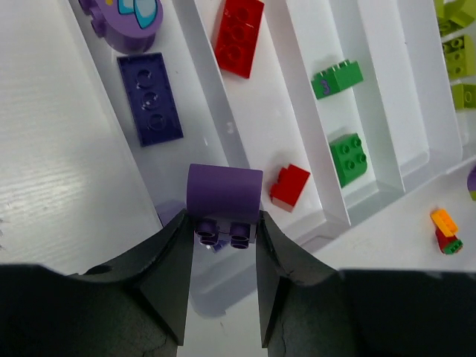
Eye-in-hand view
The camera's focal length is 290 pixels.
<question>What's the depth of the green brick at [349, 158] in this frame? Roughly is fine. Reply in plain English.</question>
<answer>The distance from the camera to the green brick at [349, 158] is 28 centimetres.</answer>
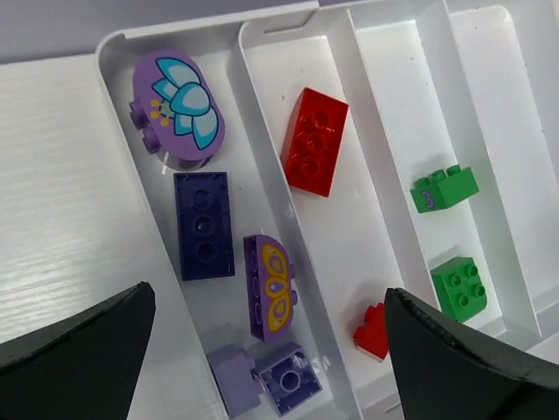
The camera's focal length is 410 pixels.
<question>What's the depth of the green brick at [460, 289] in this frame? Roughly is fine. Reply in plain English.</question>
<answer>The distance from the camera to the green brick at [460, 289] is 30 centimetres.</answer>
